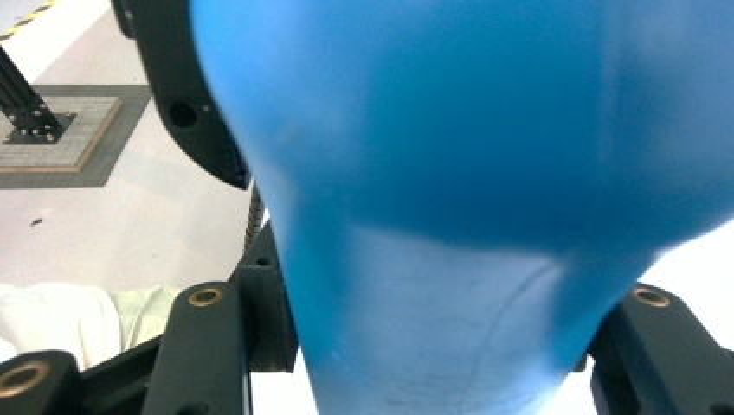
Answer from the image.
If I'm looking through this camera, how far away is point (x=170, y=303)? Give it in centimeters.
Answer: That's 39.3 centimeters.
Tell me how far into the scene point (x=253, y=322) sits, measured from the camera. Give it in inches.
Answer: Depth: 3.0 inches.
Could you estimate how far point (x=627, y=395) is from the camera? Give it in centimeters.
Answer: Approximately 6.3 centimeters.
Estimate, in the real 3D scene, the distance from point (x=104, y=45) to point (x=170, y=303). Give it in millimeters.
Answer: Just about 2064 millimeters.
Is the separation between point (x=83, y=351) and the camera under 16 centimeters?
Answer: no
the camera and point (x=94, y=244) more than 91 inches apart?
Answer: no
